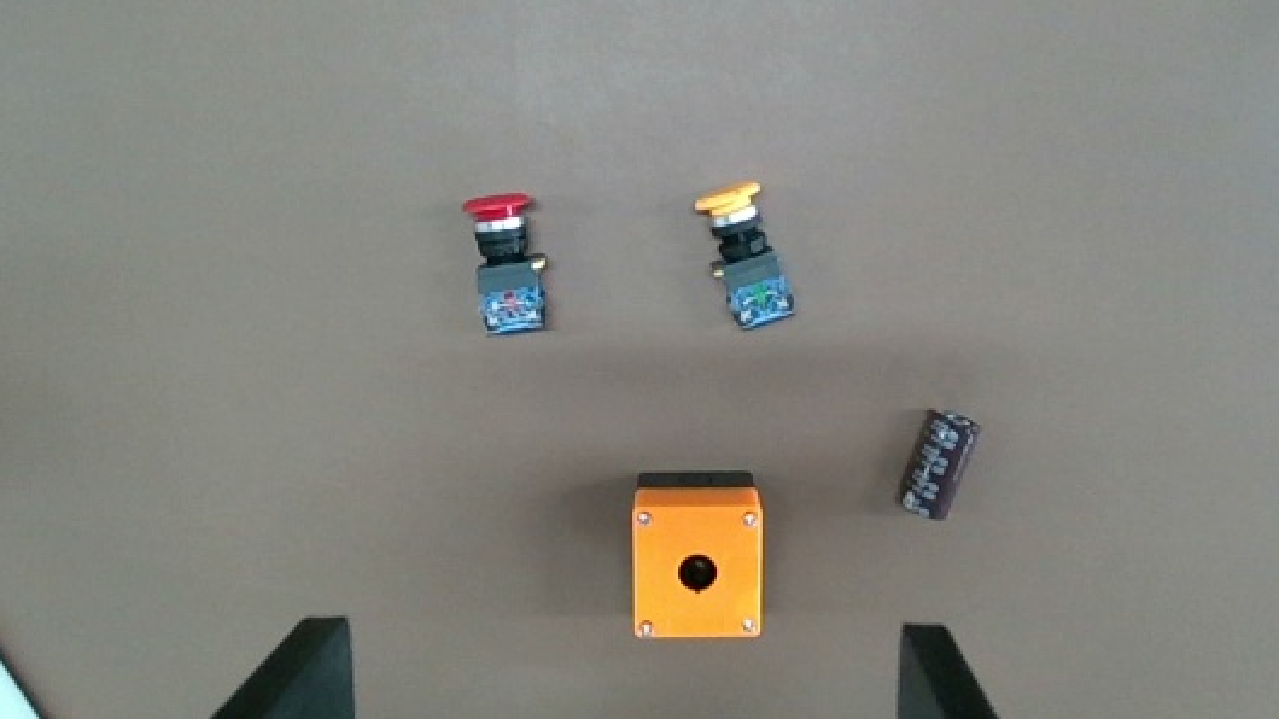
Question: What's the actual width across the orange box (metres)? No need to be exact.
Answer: 0.07 meters, roughly.

